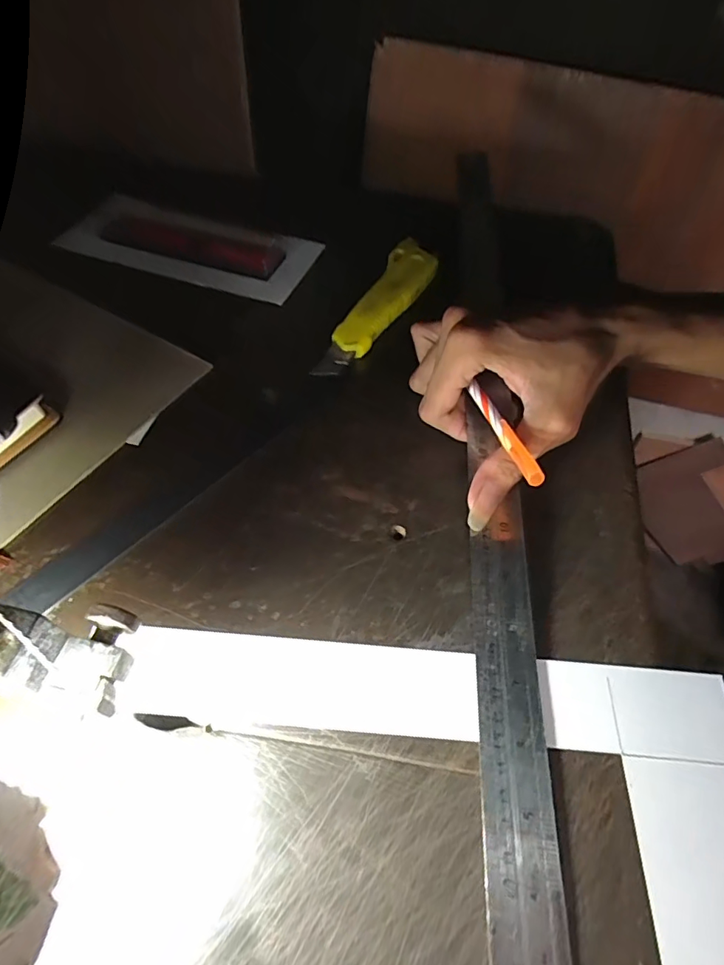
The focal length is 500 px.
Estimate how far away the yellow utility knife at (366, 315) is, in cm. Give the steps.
Opposite edges: (424, 249), (331, 375)
Real span across the view ≈ 11.8 cm
Span in the image = sqrt((424 - 331)^2 + (375 - 249)^2) = 157 px
Depth = focal length * real span / span in the image = 500 * 11.8 / 157 = 37.6 cm
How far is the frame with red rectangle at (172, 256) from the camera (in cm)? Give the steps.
Opposite edges: (78, 223), (304, 278)
Real span across the view ≈ 19.9 cm
Span in the image = sqrt((304 - 78)^2 + (278 - 223)^2) = 233 px
Depth = focal length * real span / span in the image = 500 * 19.9 / 233 = 42.7 cm
